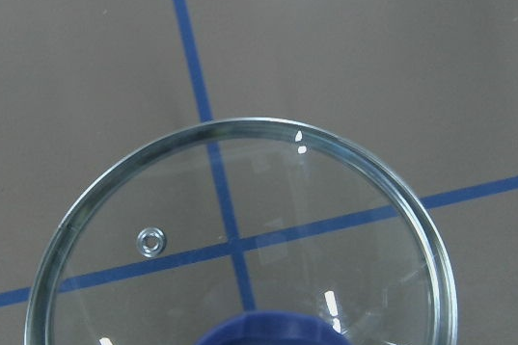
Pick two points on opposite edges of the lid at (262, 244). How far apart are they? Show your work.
Actual span: about 18.1 cm
Endpoints: (50, 244), (442, 244)
Apparent span = 442 - 50 = 392 px
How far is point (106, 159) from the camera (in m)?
0.351
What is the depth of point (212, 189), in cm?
35.4
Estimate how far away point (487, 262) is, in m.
0.360
